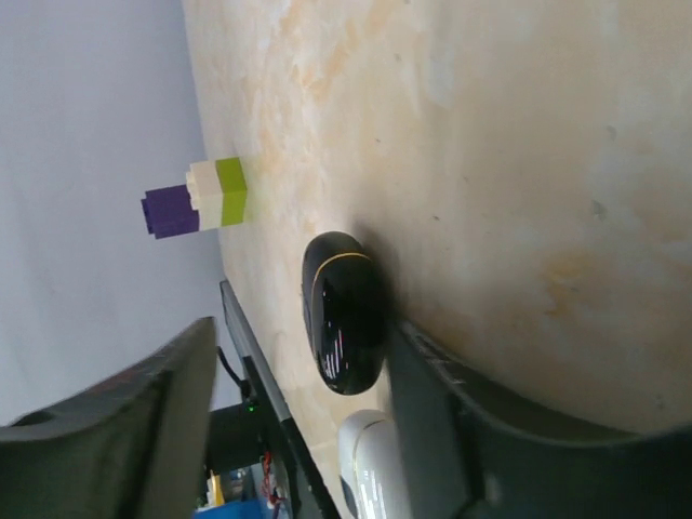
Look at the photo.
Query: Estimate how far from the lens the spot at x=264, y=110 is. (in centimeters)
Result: 27.0
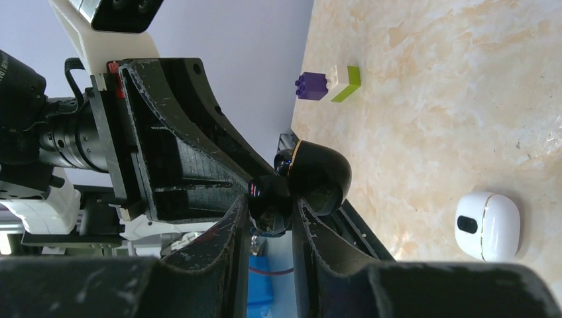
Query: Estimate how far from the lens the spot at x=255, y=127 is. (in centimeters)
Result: 78.1
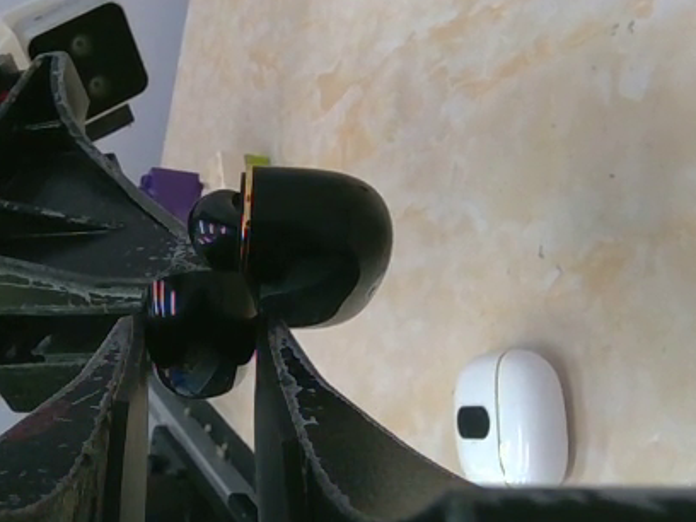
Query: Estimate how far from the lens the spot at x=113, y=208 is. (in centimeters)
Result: 18.2
